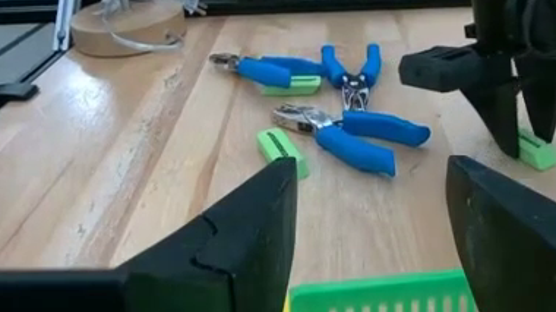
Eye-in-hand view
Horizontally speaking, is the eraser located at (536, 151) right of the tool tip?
yes
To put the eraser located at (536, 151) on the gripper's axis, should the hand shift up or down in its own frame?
down
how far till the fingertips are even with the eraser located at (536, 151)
around 8.5 in
